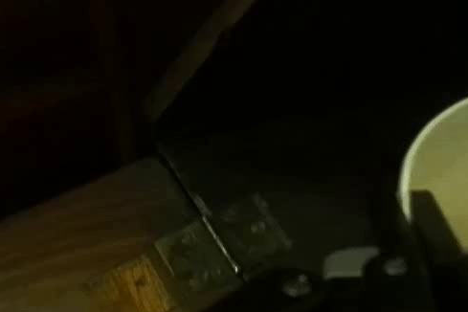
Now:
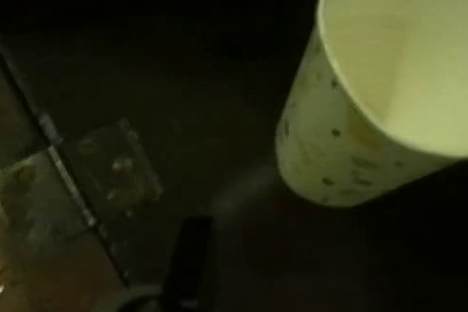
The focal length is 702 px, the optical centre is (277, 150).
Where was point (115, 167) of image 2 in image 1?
[252, 229]
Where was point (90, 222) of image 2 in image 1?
[236, 270]
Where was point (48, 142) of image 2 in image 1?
[201, 214]
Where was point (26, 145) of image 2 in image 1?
[185, 218]
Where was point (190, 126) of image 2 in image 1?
[310, 196]
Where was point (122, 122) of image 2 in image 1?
[256, 197]
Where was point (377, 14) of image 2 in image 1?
moved
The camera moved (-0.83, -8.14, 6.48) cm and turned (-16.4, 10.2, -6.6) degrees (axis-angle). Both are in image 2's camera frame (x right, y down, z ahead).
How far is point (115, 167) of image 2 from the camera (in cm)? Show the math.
In image 1: (252, 229)
Lens distortion: small
With the camera's turn undone = (252, 229) rotated by (16.4, -10.2, 6.6) degrees = (126, 15)
Disparity in y = 15 - 167 = -152 px
Pixels from centre = 15 - 150 = -135 px
Depth = (focal length · move down - pixels from centre · move ahead) / disparity = (702 · (-8.14) - (-135) · 6.48) / (-152) = (-5714.28 - (-874.8)) / (-152) = -4839.48 / (-152) = 31.8 cm
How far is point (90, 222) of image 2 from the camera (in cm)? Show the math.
In image 1: (236, 270)
Lens distortion: small
With the camera's turn undone = (236, 270) rotated by (16.4, -10.2, 6.6) degrees = (106, 55)
Disparity in y = 55 - 222 = -167 px
Pixels from centre = 55 - 150 = -95 px
Depth = (focal length · move down - pixels from centre · move ahead) / disparity = (702 · (-8.14) - (-95) · 6.48) / (-167) = (-5714.28 - (-615.6)) / (-167) = -5098.68 / (-167) = 30.5 cm
